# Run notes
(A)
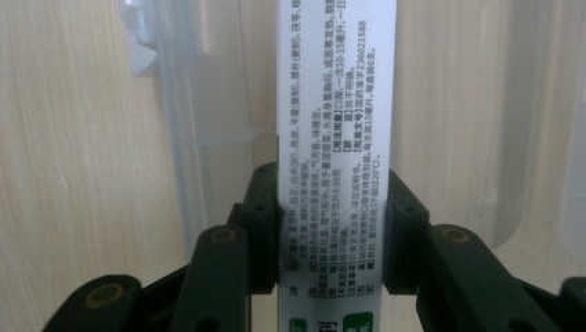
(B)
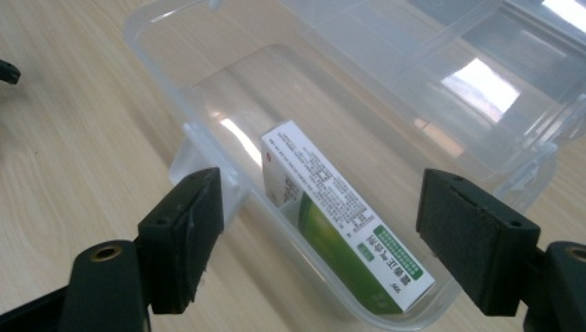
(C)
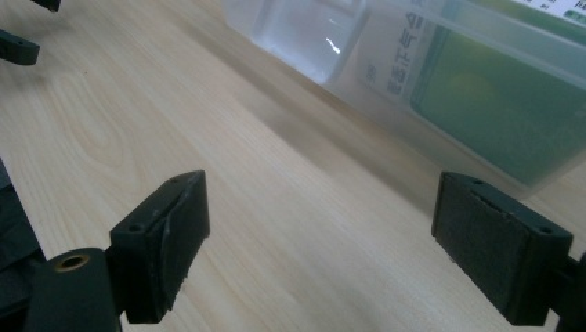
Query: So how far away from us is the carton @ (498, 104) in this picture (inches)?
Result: I'd estimate 6.2 in.
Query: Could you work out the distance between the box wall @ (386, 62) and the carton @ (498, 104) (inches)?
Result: It comes to 2.9 in.
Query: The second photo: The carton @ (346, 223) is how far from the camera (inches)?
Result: 7.3 in.
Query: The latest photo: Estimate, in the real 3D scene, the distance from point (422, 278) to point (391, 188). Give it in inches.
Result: approx 2.2 in
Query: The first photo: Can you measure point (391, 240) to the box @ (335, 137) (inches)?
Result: Approximately 1.2 in.
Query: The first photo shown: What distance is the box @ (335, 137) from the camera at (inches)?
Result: 3.0 in, roughly.
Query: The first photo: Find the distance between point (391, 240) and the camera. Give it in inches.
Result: Looks like 3.1 in.
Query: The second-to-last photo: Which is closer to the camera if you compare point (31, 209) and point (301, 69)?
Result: Point (31, 209) is closer to the camera.
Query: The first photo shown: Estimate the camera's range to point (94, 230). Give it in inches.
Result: The depth is 8.1 in.
